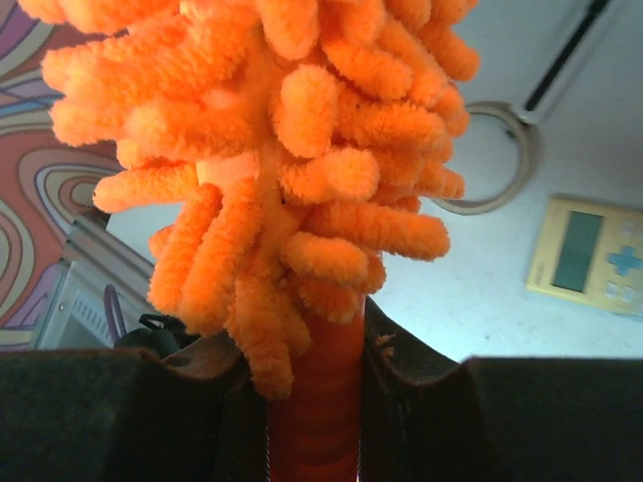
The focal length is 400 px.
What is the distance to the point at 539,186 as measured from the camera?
1.066ft

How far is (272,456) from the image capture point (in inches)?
3.93

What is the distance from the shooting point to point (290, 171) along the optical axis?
73 mm

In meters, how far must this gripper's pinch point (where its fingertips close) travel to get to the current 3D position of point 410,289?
0.233

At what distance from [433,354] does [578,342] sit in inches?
11.50

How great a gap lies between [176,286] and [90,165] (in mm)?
571

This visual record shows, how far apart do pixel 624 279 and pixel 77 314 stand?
24.52 inches

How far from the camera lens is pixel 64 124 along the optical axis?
0.065m

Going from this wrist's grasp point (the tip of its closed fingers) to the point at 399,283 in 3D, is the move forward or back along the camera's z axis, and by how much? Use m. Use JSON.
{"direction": "forward", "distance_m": 0.221}

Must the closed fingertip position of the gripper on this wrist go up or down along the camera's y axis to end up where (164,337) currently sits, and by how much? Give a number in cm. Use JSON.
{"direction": "down", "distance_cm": 6.2}

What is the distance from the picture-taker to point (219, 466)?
2.45 inches

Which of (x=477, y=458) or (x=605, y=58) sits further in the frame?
(x=605, y=58)

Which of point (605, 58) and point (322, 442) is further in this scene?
point (605, 58)

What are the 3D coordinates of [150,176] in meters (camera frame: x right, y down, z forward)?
(-0.034, -0.014, 0.078)

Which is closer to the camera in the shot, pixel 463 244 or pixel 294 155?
pixel 294 155

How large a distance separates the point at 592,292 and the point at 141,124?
33.4cm

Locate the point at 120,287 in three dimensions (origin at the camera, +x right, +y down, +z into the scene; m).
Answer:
(-0.263, 0.056, 0.520)

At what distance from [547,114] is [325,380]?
1.077ft

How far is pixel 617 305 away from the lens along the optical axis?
0.948 ft

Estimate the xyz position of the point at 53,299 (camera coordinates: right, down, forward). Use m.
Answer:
(-0.386, 0.079, 0.571)

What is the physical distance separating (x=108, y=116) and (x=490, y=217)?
330 millimetres

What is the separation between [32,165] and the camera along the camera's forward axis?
48.6cm

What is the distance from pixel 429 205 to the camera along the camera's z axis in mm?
361

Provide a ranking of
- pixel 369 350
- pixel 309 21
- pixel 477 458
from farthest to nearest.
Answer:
pixel 369 350, pixel 309 21, pixel 477 458

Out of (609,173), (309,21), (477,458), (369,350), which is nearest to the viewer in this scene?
(477,458)

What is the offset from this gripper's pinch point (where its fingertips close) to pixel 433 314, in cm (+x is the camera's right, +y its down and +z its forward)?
(10.3, 4.5, 20.7)

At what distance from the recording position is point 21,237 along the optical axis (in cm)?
51.3
